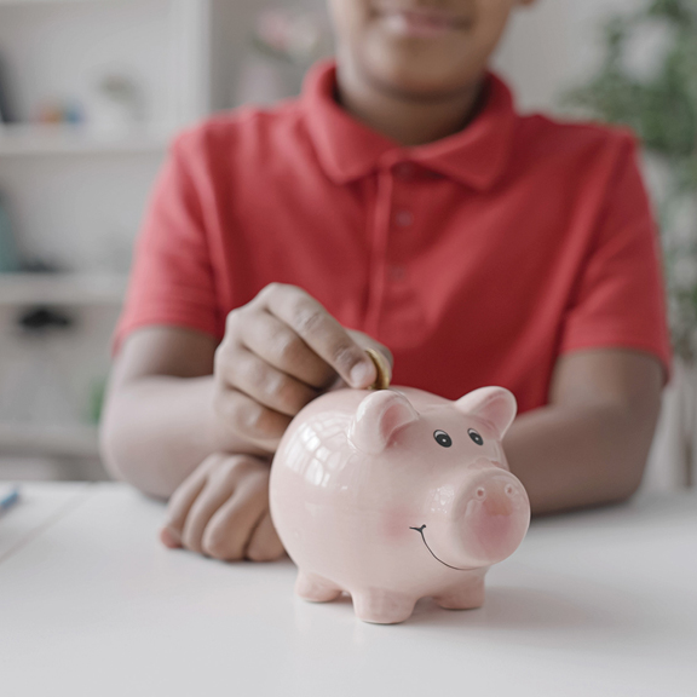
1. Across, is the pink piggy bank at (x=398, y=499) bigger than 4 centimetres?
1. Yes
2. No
1
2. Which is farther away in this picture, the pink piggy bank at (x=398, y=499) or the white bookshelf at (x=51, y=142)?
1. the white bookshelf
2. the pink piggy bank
1
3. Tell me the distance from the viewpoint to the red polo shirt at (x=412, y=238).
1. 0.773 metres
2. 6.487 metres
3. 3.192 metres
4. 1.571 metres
1
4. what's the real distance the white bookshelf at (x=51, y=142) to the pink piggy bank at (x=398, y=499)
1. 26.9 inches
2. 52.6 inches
2
